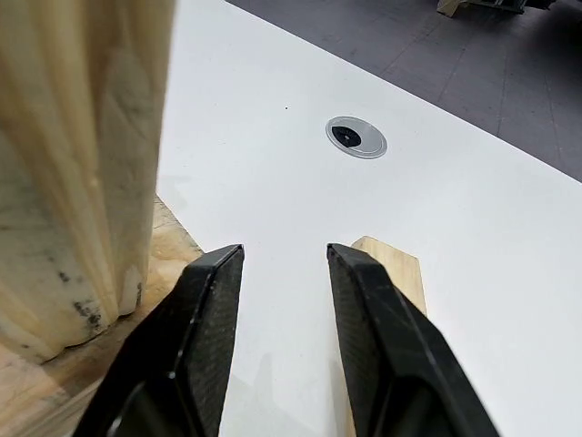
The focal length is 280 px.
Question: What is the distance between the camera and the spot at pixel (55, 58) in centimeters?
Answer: about 6.2cm

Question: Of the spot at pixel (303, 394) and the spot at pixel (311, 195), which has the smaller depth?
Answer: the spot at pixel (303, 394)

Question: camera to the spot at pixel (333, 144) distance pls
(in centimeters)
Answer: about 29.0cm

